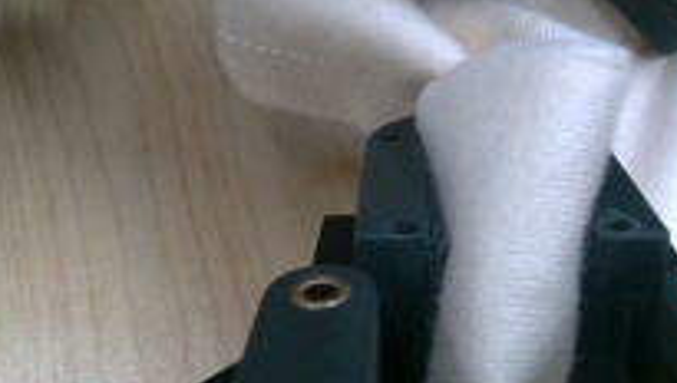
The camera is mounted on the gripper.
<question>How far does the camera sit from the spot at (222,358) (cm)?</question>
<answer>Approximately 14.5cm</answer>
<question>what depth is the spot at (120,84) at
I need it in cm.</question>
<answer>Approximately 17.4cm</answer>
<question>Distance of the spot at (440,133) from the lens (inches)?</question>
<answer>Approximately 3.7in</answer>
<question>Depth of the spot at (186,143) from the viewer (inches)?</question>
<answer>Approximately 6.6in</answer>
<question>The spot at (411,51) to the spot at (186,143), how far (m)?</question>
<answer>Approximately 0.080m</answer>
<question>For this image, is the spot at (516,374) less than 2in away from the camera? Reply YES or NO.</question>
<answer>NO</answer>
